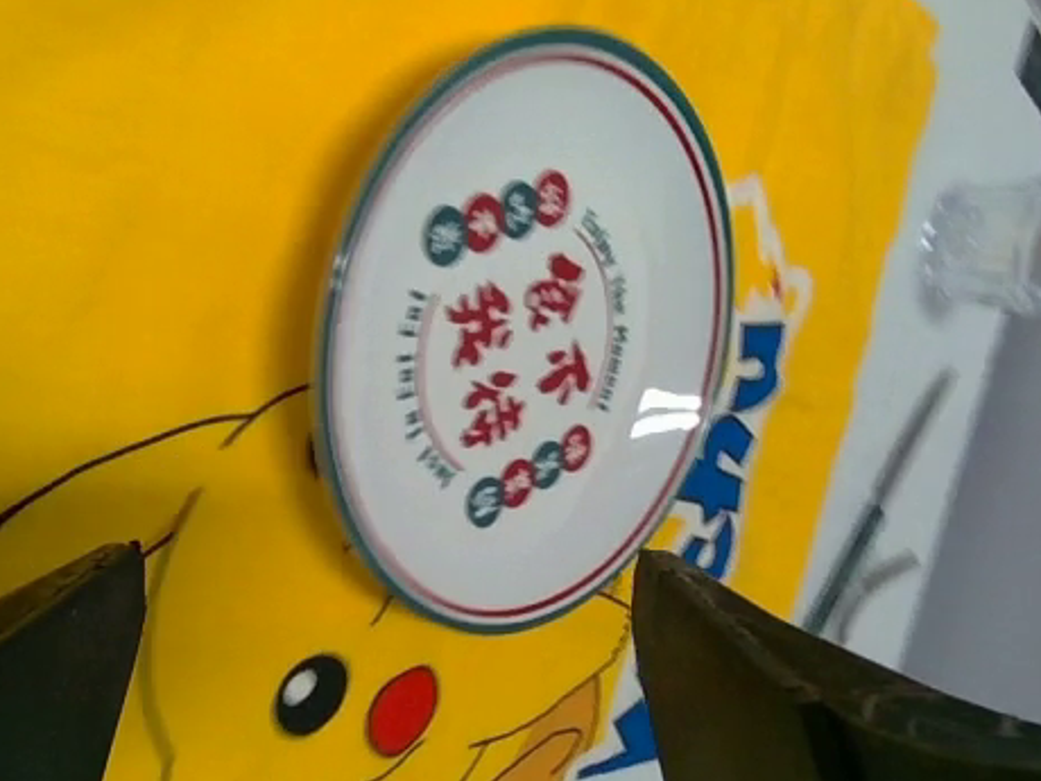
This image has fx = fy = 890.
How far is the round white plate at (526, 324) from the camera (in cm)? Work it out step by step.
True size: about 19.7 cm
Edges: (423, 609), (626, 45)
Size in pixels = sqrt((626 - 423)^2 + (609 - 45)^2) = 599 px
Depth = focal length * true size / size in pixels = 890 * 19.7 / 599 = 29.3 cm
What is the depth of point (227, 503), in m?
0.251
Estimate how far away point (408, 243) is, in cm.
26.7
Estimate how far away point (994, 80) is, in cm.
52.1
